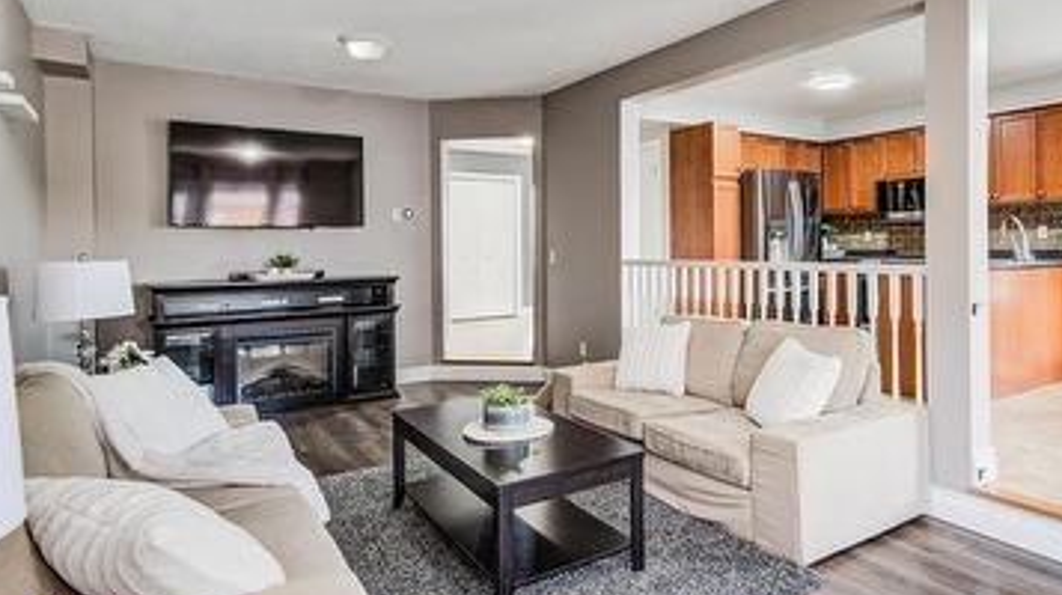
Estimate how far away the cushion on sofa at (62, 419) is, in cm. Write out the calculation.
Edges: (58, 362), (58, 476)
Physical size ≈ 32.4 cm
Size in pixels = 476 - 362 = 114 px
Focal length ≈ 670 px
Depth = focal length × physical size / size in pixels = 670 × 32.4 / 114 = 190.4 cm
